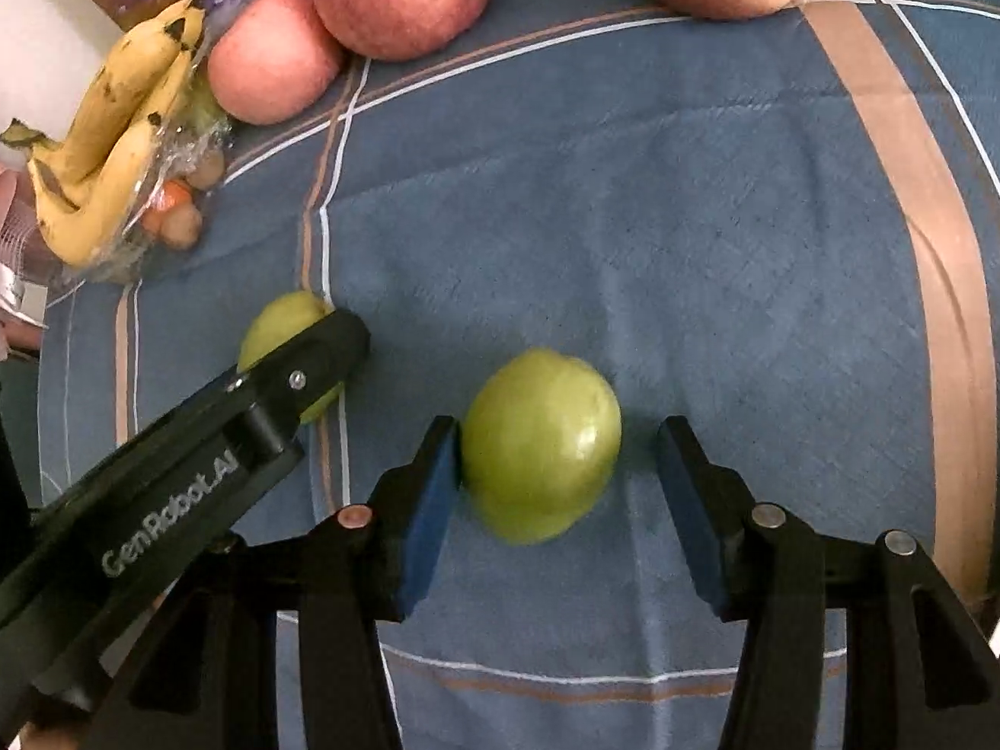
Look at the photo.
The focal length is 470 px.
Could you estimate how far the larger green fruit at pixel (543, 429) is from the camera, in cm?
10.3 centimetres
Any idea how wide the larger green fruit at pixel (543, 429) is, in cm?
3.8 centimetres
